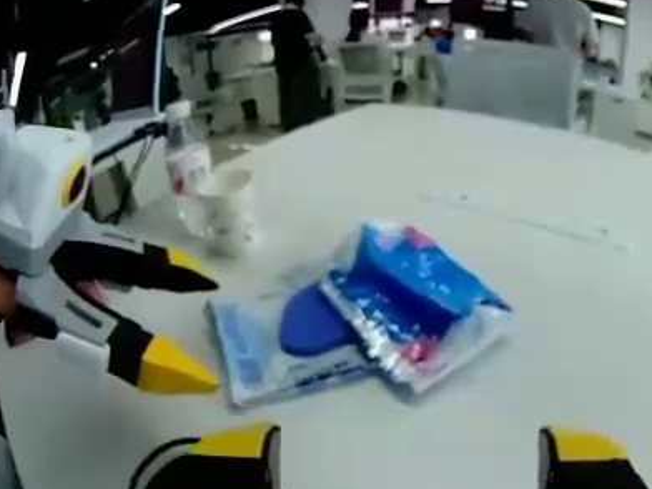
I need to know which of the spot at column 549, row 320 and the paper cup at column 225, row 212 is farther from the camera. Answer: the paper cup at column 225, row 212
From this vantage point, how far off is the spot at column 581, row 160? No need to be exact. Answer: 555 mm
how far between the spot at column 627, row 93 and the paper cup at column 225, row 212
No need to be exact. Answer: 3164 mm
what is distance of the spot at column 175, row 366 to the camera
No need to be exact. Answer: 168 mm
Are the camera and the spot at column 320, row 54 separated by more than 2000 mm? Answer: yes
